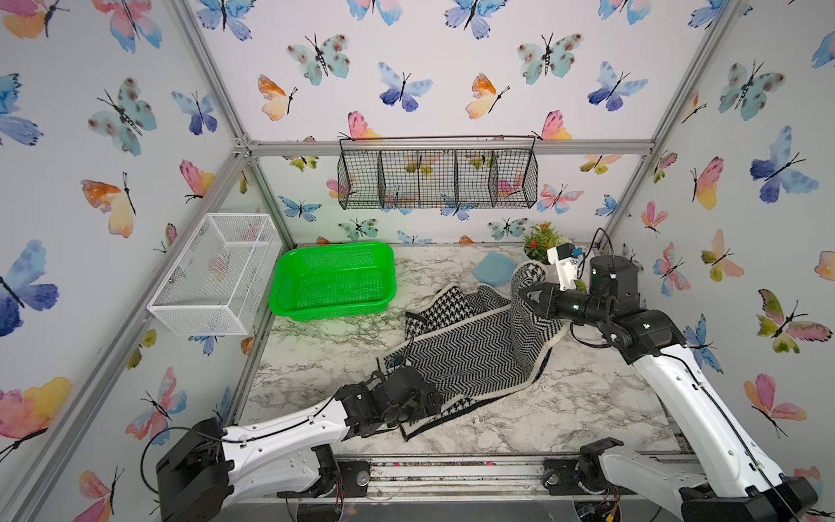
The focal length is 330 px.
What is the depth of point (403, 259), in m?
1.19
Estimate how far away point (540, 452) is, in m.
0.80
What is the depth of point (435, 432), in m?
0.82
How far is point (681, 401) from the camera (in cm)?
43.7
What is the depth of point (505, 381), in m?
0.90
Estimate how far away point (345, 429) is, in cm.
53.5
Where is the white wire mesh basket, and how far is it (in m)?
(223, 267), 0.779 m
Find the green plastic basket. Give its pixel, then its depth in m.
(313, 282), 1.123 m
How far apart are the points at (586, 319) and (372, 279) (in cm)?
73.7
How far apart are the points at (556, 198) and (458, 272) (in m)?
0.42
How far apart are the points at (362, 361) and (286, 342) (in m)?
0.24
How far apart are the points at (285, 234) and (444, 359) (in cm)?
74.4
